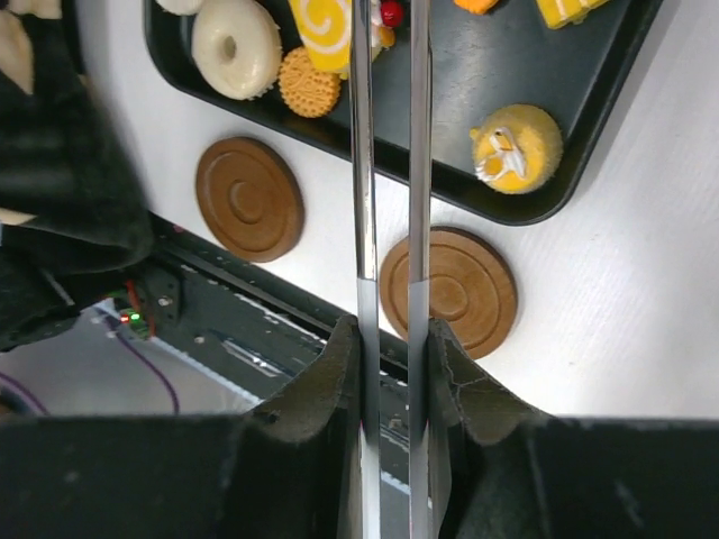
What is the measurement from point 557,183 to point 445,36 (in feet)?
0.383

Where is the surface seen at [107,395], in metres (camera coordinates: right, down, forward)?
(-0.339, 0.171, 0.686)

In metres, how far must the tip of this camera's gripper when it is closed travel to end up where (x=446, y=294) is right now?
0.225

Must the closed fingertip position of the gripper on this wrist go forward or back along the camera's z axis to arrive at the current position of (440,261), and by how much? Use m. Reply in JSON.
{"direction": "forward", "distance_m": 0.208}

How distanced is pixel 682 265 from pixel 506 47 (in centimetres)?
17.3

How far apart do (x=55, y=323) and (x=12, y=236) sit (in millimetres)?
85

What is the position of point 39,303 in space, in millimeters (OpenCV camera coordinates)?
(-276, 30, 446)

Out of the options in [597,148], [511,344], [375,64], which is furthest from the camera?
[511,344]

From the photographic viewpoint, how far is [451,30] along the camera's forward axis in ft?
0.981

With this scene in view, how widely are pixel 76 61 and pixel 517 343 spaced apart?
1.486ft

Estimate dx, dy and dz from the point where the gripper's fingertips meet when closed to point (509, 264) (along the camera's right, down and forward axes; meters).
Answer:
(0.096, -0.021, 0.190)

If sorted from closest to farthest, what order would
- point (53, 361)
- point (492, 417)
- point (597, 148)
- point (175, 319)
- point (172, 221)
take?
point (492, 417)
point (597, 148)
point (172, 221)
point (175, 319)
point (53, 361)

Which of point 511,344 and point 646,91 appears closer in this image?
point 646,91

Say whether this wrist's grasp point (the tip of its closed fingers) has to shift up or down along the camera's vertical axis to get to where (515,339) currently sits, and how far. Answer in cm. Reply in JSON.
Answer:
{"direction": "down", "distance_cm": 3.6}

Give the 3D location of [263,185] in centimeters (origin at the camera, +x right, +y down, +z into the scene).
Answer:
(-7.8, -6.9, 41.1)

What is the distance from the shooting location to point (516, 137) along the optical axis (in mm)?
275

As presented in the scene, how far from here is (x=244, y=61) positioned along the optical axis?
0.344 metres

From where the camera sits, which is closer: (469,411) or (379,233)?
(469,411)

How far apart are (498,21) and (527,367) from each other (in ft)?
0.796

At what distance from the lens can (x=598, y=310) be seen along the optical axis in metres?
0.320

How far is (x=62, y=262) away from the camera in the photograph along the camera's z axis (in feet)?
1.563

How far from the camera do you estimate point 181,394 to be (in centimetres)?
60.0

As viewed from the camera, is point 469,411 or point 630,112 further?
point 630,112

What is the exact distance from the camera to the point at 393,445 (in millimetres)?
457

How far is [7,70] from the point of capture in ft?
1.325

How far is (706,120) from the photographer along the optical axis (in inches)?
9.86

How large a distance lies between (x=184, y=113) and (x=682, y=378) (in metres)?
0.441
